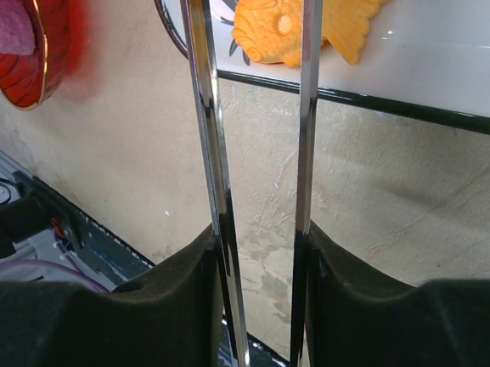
Input: Please say distance from gripper finger tip until the pink sweet at (11, 36).
Output: 30 cm
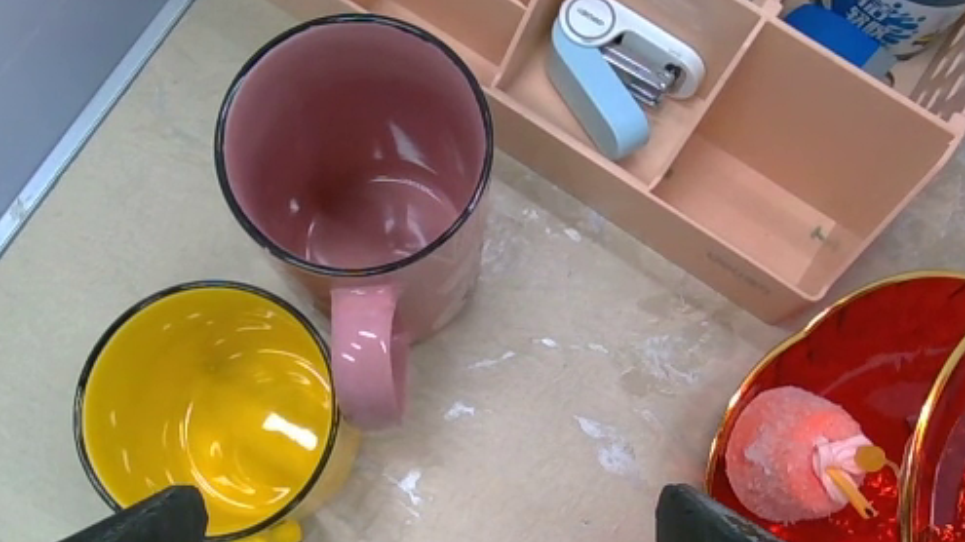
Input: Please say distance from gripper finger tip until the pink mug at (353, 145).
Output: 20 cm
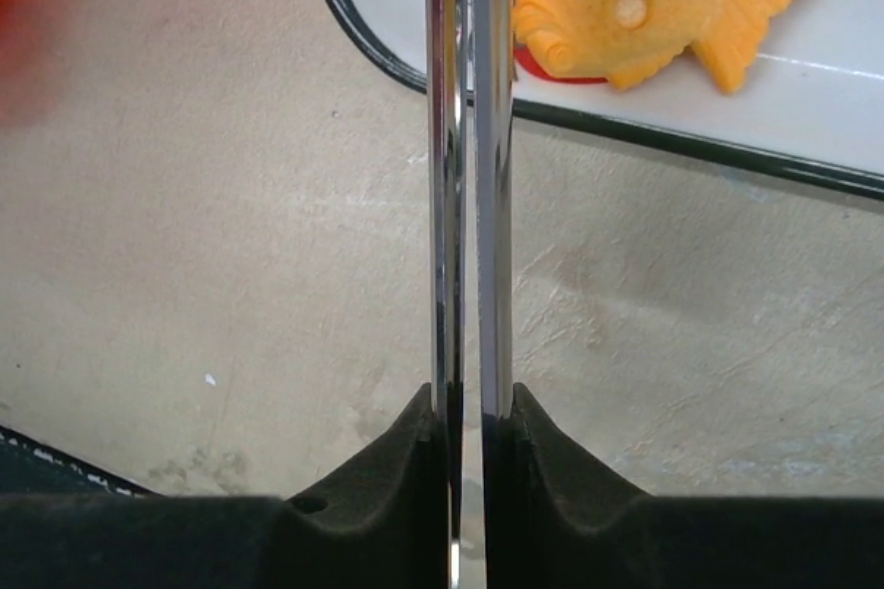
Input: Please say distance from gripper finger tip until the orange fish cake.
Output: 9 cm
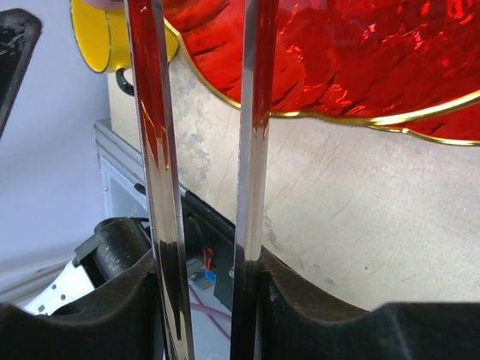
Input: Please say distance from gripper finger tip until the yellow mug.
Output: 33 cm
